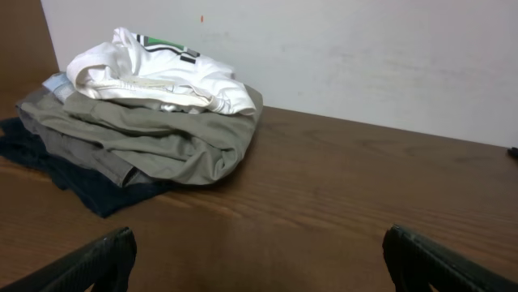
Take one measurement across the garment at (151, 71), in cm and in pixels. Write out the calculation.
True size ≈ 21.8 cm
Edges: (76, 56), (245, 90)
Apparent size = √((245 - 76)² + (90 - 56)²) = 172 px
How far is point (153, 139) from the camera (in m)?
0.31
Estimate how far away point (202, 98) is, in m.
0.34
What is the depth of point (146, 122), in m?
0.31
